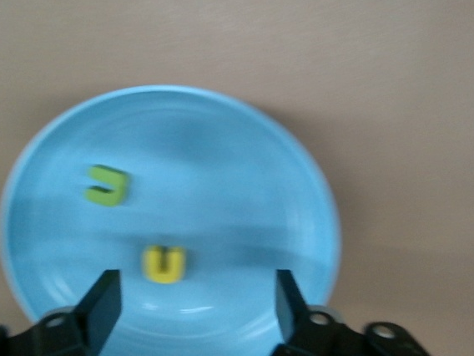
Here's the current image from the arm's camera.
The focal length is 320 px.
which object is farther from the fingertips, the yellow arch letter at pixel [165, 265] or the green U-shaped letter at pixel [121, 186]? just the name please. The green U-shaped letter
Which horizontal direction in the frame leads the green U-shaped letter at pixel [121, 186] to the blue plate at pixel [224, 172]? Right
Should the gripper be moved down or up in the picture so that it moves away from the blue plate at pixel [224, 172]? Down
